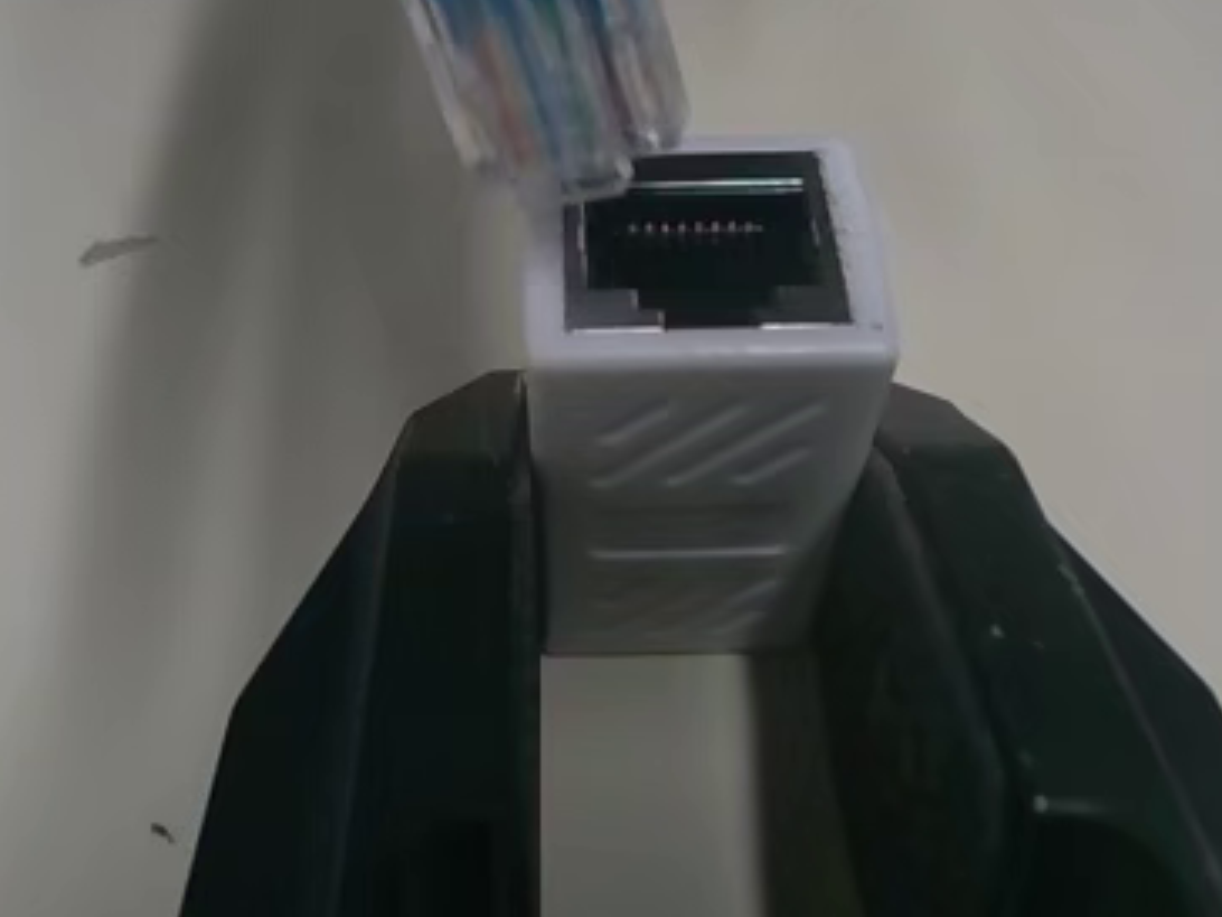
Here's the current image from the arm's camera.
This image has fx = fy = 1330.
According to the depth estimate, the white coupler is 0.073 m from the camera.
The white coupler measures 0.020 m across.
